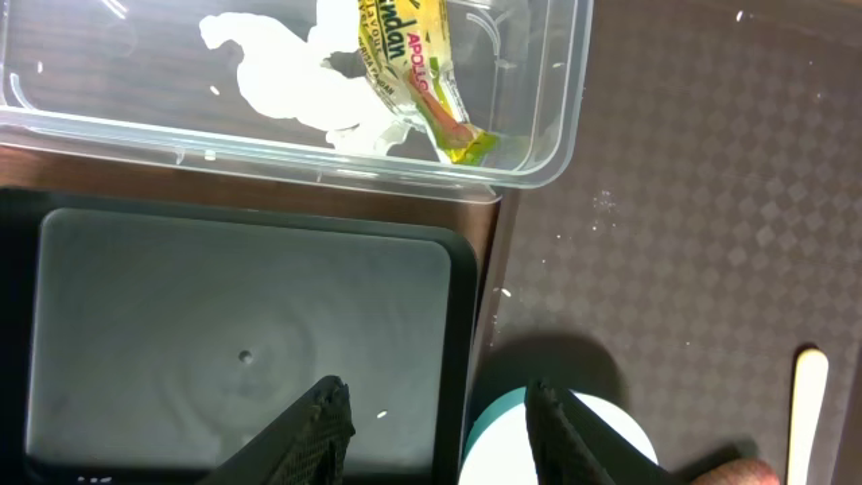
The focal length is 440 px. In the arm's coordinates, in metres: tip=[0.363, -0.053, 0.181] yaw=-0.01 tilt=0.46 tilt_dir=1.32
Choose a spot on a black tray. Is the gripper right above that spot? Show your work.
Black tray: pixel (24, 206)
Spot straight below the gripper: (398, 292)
Gap right in the picture ≈ -0.209 m
Gap up in the picture ≈ 0.050 m
Picture right, in the arm's axes = (cos(yaw), sin(yaw)) = (cos(-0.01), sin(-0.01)) = (1.000, -0.010)
Picture up, in the arm's axes = (-sin(yaw), cos(yaw)) = (0.010, 1.000)
Move = gap right × picture right + gap up × picture up = -0.209 × (1.000, -0.010) + 0.050 × (0.010, 1.000) = (-0.208, 0.052) m
New position = tip + move = (0.363, -0.053) + (-0.208, 0.052) = (0.155, -0.001) m
Length of the move = √((-0.208)² + 0.052²) = 0.214 m
Lined up (within 0.02 m)? 0.214 ≥ 0.02, so no
